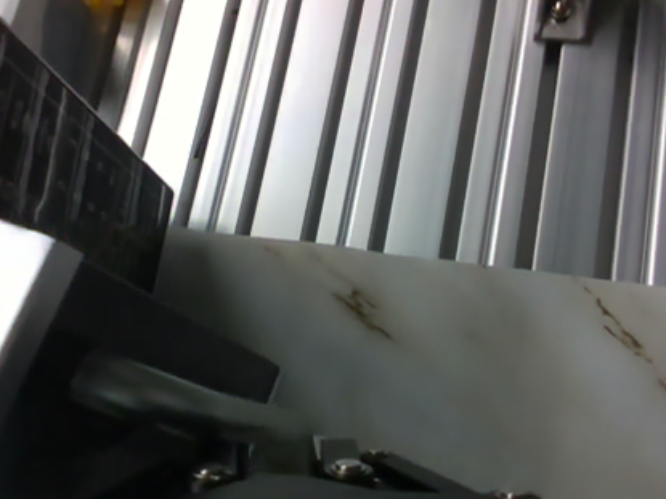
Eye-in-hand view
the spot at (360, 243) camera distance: 43.9 cm
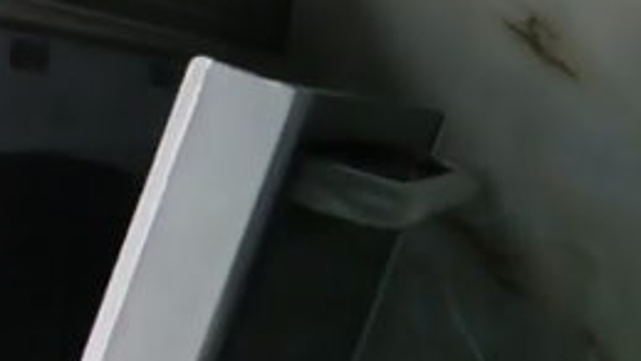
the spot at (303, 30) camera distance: 54.4 cm
